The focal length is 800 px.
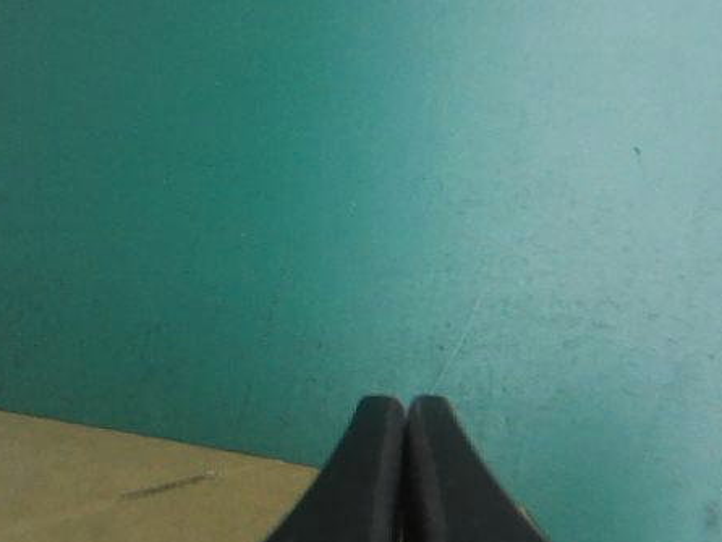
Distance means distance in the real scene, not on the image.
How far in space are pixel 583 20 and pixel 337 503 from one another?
0.308 m

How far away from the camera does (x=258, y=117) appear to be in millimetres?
380

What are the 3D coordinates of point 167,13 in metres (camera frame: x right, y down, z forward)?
(-0.096, -0.129, 0.402)

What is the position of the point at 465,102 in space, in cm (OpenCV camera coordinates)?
(4.7, -7.5, 35.4)

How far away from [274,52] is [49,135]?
0.122 m

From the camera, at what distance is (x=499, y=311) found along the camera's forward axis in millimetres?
334

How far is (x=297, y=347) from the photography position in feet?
1.173

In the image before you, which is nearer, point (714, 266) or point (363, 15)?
point (714, 266)

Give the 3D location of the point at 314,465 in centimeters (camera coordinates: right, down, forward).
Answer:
(-1.9, 8.3, 34.6)

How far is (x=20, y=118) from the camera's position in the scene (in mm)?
414

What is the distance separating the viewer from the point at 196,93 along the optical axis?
39.1 cm

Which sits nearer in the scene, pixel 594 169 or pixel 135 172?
pixel 594 169

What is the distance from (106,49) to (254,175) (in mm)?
108

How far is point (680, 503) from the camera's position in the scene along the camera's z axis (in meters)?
0.303

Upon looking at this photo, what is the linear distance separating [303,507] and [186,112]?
328 mm

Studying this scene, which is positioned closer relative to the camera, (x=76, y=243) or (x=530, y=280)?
(x=530, y=280)

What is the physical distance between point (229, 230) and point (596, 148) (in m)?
0.170

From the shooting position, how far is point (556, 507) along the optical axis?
0.314 m

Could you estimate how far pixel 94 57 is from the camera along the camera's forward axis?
16.11 inches

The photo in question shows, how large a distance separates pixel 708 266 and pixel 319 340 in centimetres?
16.5

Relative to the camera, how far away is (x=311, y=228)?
0.365 meters
